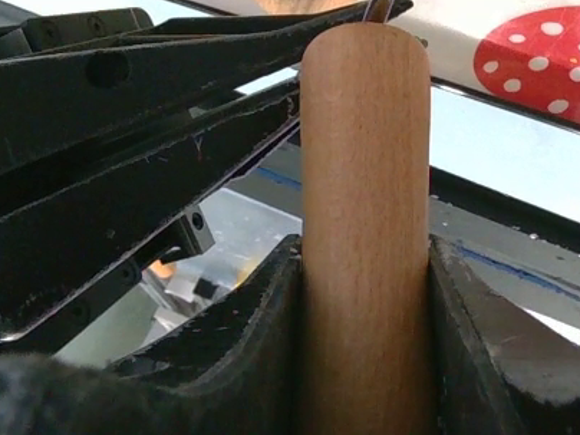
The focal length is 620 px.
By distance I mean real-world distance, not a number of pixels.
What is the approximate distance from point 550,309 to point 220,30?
0.374 metres

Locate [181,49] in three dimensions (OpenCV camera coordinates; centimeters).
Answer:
(-2.4, -3.8, 14.1)

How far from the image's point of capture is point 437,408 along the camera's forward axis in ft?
0.323

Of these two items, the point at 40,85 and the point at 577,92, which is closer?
the point at 40,85

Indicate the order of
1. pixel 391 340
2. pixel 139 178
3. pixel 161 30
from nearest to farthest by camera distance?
pixel 391 340
pixel 139 178
pixel 161 30

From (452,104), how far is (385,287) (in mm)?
200

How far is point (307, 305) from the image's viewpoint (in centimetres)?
11.2

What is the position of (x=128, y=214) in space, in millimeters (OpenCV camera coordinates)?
(-33, -1, 136)

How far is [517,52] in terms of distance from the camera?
0.237 m

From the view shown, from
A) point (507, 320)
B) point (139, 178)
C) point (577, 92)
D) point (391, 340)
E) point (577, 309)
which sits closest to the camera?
point (507, 320)

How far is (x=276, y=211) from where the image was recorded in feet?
1.760

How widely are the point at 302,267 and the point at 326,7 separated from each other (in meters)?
0.083

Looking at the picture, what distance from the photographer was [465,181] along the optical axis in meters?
0.362

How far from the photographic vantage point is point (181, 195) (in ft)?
0.466

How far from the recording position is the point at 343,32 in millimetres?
122

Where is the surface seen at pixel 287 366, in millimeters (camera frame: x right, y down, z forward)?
(0, 21, 90)

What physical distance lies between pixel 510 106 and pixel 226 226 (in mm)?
421

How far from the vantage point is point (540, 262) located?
15.80 inches

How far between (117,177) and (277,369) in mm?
69

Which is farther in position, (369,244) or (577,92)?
(577,92)

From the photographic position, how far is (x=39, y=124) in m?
0.125

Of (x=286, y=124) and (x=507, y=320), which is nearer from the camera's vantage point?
(x=507, y=320)
